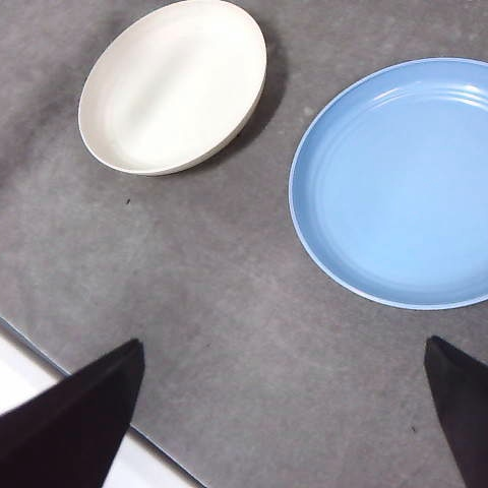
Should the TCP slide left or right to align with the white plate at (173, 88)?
left
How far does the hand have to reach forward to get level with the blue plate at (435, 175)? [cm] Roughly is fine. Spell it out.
twenty-four centimetres
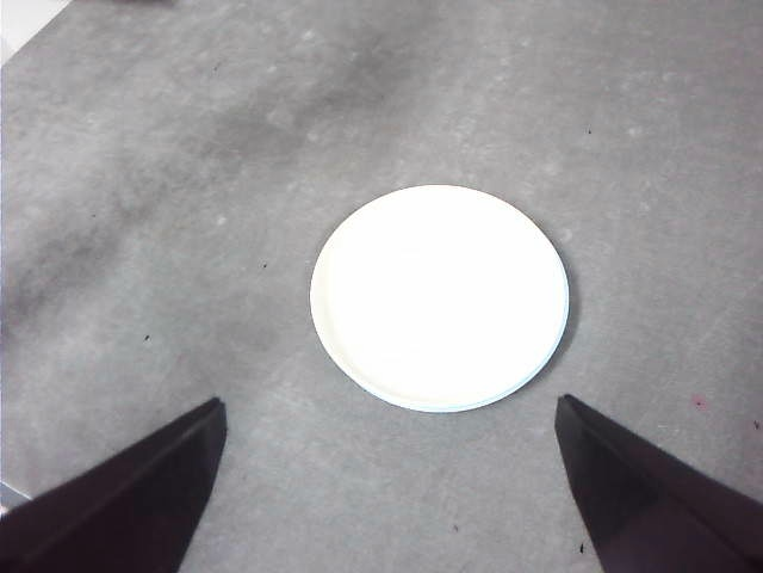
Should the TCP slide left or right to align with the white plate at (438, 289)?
right
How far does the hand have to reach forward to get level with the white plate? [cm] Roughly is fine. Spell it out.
thirty-two centimetres
